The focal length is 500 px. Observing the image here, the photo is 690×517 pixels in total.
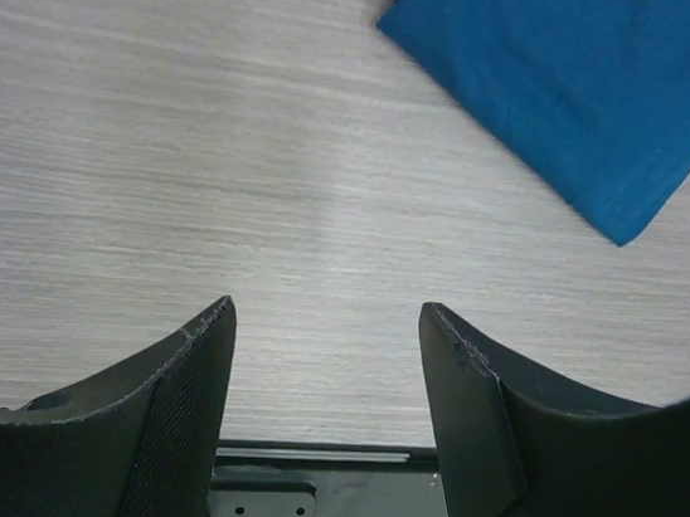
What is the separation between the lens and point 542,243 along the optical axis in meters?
0.321

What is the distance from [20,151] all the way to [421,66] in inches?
8.69

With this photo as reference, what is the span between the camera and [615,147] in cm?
29.3

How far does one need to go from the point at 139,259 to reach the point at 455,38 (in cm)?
21.5

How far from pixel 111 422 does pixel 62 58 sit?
0.250m

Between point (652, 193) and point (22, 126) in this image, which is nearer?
point (22, 126)

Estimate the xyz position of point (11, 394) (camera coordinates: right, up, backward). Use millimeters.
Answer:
(-196, -80, -288)

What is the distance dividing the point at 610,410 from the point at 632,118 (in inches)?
11.05

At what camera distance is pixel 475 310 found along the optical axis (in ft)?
1.067

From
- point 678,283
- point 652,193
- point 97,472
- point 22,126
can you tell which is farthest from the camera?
point 678,283

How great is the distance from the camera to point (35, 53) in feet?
0.810

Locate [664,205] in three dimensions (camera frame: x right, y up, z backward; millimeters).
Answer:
(206, 34, -316)

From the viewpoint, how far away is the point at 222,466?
0.321m

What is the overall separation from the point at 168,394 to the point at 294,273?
8.36 inches

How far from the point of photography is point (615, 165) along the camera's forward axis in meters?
0.299

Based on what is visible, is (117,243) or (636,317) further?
(636,317)

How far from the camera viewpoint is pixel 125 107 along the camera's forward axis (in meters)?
0.260

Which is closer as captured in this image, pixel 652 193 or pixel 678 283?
pixel 652 193

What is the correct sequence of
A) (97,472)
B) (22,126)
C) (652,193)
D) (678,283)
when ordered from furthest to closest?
1. (678,283)
2. (652,193)
3. (22,126)
4. (97,472)

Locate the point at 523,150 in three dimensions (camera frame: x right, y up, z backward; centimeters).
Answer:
(10.4, 6.4, -28.9)

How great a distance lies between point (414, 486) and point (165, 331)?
20.4 cm

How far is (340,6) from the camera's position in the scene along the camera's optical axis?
0.265 metres

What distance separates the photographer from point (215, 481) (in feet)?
1.057
